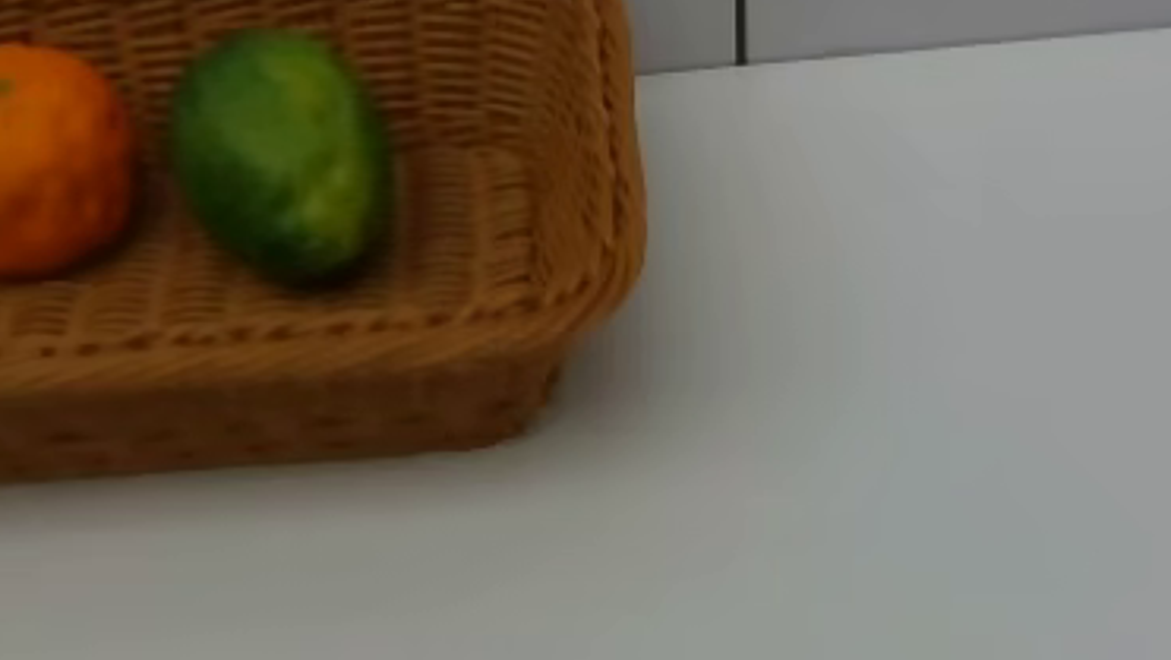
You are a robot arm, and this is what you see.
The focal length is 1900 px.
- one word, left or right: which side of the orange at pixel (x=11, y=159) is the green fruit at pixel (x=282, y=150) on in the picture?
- right
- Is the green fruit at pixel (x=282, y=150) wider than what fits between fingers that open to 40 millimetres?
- yes
